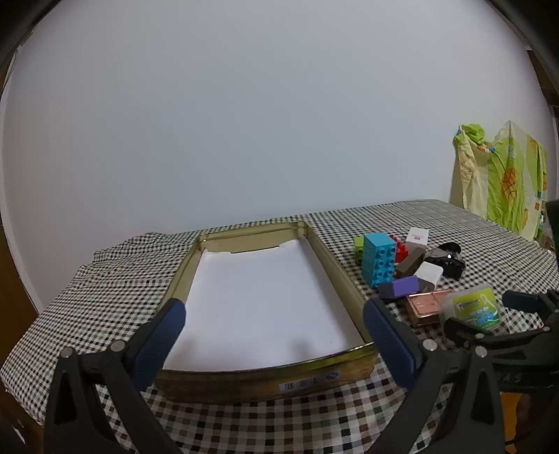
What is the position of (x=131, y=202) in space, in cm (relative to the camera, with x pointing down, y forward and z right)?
(-9.6, 48.4, -38.8)

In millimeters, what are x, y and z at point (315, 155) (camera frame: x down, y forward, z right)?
(-196, 482, 100)

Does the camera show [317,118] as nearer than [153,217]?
Yes

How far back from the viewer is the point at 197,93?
392mm

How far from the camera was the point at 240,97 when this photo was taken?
409 mm

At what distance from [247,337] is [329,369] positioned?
0.310 ft

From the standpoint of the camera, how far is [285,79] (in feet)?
1.297

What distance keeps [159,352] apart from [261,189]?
46.5 centimetres

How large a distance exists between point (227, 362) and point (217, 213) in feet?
1.350

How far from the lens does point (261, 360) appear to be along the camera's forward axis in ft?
0.528

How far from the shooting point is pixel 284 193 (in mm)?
515

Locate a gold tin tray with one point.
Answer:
(344, 279)

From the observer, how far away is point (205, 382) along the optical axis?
0.365 feet

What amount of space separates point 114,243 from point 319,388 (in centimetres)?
66.7

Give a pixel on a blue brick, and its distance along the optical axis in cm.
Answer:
(378, 260), 21.1 cm

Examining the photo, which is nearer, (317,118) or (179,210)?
(317,118)

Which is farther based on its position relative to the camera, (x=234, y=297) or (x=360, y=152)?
(x=360, y=152)

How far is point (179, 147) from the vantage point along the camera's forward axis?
17.49 inches

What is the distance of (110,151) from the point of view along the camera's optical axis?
0.419 meters

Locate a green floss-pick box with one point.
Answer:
(471,307)
